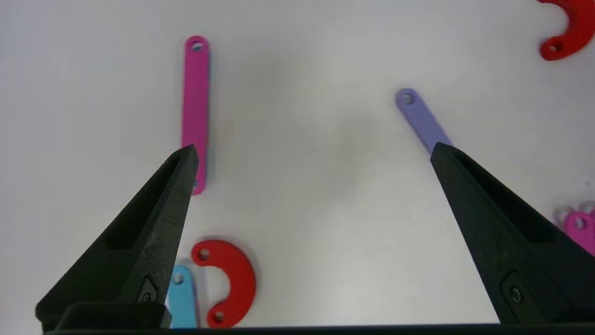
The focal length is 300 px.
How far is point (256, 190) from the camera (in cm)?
24.9
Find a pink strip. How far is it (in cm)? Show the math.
Position in the image: (195, 112)
Opposite edges: (183, 115), (208, 115)
Size in pixels = 208 - 183 = 25 px
Actual size ≈ 2.0 cm
Distance from the camera = focal length × actual size / size in pixels = 300 × 2.0 / 25 = 24.0 cm
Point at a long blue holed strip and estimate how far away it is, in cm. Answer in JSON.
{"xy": [180, 293], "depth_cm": 23.5}
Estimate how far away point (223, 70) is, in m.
0.259
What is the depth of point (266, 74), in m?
0.257
